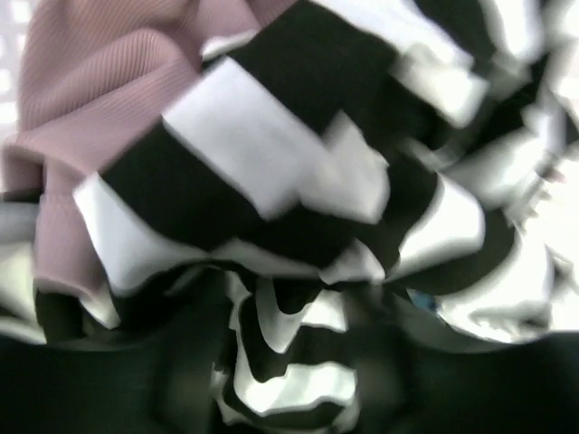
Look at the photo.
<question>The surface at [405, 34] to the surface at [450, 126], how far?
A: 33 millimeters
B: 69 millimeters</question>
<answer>A</answer>
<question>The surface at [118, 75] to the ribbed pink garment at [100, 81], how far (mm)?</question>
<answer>7 millimeters</answer>
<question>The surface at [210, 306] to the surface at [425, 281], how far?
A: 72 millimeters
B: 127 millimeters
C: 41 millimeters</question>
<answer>A</answer>
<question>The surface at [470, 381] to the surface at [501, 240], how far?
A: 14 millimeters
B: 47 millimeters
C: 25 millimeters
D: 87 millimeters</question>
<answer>D</answer>
